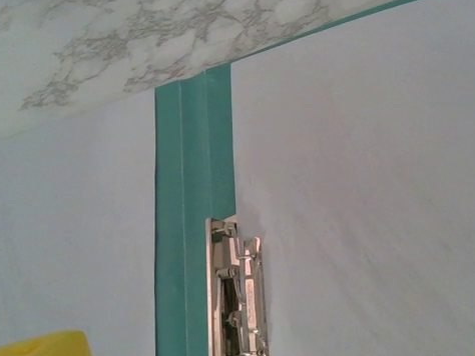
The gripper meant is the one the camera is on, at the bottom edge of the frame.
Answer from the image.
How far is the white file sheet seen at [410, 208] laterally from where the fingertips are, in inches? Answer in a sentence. The left/right displacement of the white file sheet seen at [410, 208] relative to the tool tip is 2.4 in right.
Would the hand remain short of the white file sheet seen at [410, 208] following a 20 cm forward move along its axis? No
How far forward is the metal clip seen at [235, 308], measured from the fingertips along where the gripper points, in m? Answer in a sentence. Depth-wise, along the approach, the metal clip seen at [235, 308] lies in front of the fingers by 0.098 m.
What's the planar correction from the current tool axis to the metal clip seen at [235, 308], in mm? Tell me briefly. Shift 25 mm left and 69 mm down.
